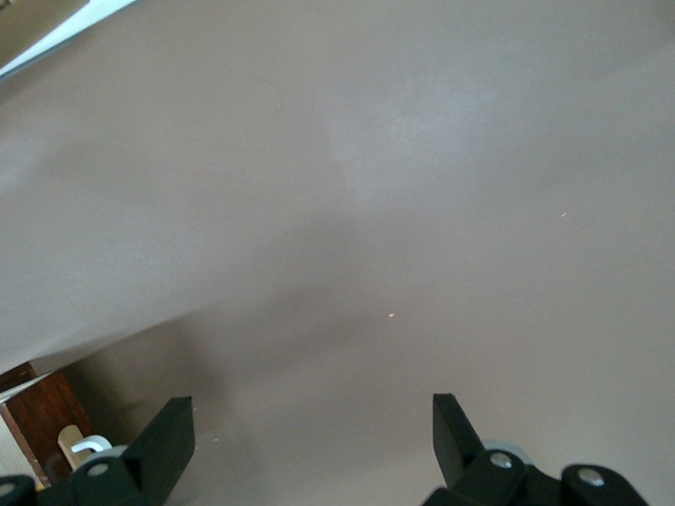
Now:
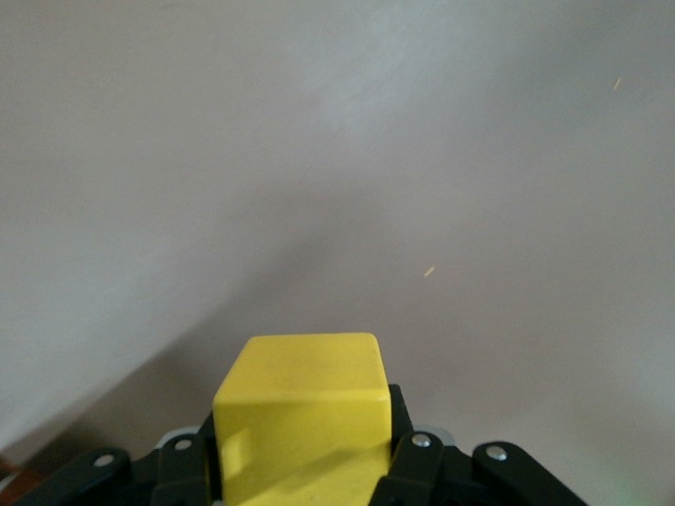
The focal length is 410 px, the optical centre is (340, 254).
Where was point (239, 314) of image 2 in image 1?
[241, 307]
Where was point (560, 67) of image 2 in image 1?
[523, 191]
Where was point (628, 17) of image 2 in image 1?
[578, 169]
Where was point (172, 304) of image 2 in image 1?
[194, 285]
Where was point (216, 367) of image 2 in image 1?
[212, 342]
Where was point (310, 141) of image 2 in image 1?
[328, 195]
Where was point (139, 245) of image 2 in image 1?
[184, 235]
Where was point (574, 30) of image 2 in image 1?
[538, 167]
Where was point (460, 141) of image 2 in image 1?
[437, 224]
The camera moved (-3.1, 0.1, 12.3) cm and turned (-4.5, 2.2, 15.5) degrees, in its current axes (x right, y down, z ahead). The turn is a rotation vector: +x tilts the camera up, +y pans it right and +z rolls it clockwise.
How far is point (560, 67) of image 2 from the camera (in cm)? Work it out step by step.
Same point in image 1: (523, 191)
Lens distortion: small
Without the rotation = (523, 191) rotated by (4.5, -2.2, -15.5) degrees = (480, 114)
Disparity in x = 480 - 560 = -80 px
Pixels from centre = 480 - 340 = 140 px
Depth = (focal length * move right - pixels from centre * move ahead) / disparity = (410 * (-3.1) - 140 * 12.3) / (-80) = (-1271 - 1722) / (-80) = -2993 / (-80) = 37.4 cm
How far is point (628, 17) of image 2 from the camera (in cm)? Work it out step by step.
Same point in image 1: (578, 169)
Lens distortion: small
Without the rotation = (578, 169) rotated by (4.5, -2.2, -15.5) degrees = (528, 78)
Disparity in x = 528 - 628 = -100 px
Pixels from centre = 528 - 340 = 188 px
Depth = (focal length * move right - pixels from centre * move ahead) / disparity = (410 * (-3.1) - 188 * 12.3) / (-100) = (-1271 - 2312.4) / (-100) = -3583.4 / (-100) = 35.8 cm
